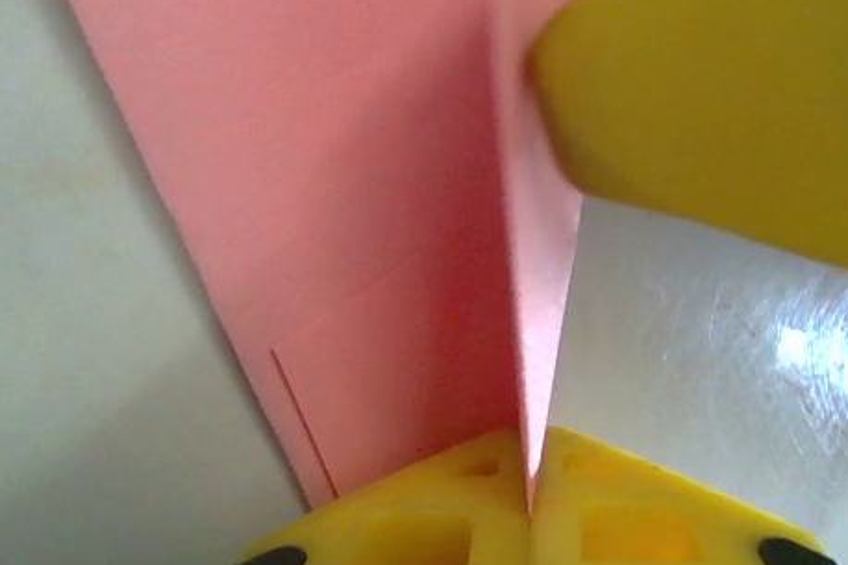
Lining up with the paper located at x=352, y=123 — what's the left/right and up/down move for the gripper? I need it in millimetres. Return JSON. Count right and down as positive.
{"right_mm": -20, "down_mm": -44}
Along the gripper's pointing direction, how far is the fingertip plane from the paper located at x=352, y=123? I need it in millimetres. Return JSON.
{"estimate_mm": 8}
